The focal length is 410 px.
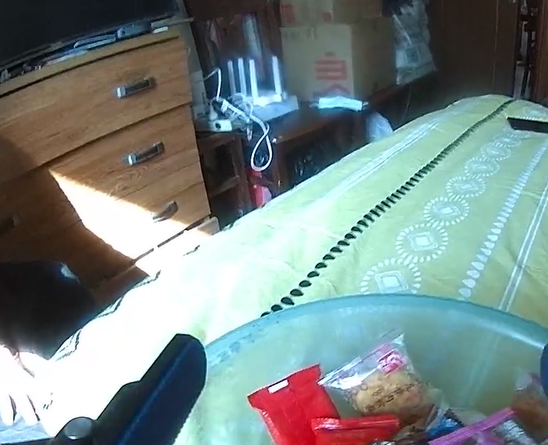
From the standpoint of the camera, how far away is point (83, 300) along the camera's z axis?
686 mm

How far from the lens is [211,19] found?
4.521 feet

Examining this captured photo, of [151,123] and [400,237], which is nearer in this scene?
[400,237]

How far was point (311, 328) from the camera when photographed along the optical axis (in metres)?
0.293

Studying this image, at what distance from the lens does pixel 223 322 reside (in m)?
0.443

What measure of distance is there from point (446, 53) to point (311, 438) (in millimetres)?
2585

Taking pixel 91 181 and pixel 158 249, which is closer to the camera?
pixel 91 181

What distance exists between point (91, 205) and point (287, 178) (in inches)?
25.77

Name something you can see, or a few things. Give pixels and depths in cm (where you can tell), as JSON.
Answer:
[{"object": "red foil packet", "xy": [287, 407], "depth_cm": 27.6}, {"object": "translucent pale-green glass bowl", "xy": [479, 320]}, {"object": "yellow patterned bedspread", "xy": [507, 221], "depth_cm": 54.9}]

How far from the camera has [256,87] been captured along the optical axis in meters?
1.360

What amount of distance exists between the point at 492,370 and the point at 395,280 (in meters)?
0.230

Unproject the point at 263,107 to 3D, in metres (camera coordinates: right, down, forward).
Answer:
(-0.047, -0.392, 1.368)

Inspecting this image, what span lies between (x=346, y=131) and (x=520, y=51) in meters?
1.260

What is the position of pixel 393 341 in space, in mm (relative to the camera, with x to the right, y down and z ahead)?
(86, 89, 284)

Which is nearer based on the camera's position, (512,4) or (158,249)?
(158,249)

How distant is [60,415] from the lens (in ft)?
1.151

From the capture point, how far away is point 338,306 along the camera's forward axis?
0.962ft

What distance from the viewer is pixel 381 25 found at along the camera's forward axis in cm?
152.4
